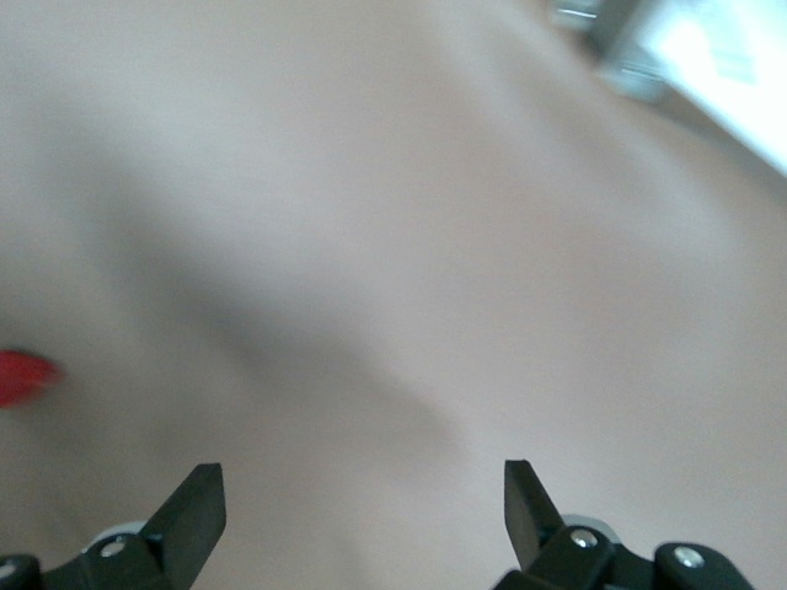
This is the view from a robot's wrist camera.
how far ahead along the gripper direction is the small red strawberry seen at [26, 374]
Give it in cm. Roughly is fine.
8 cm
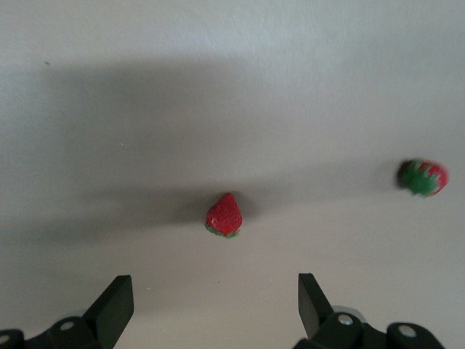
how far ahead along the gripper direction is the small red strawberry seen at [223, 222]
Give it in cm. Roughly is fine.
7 cm
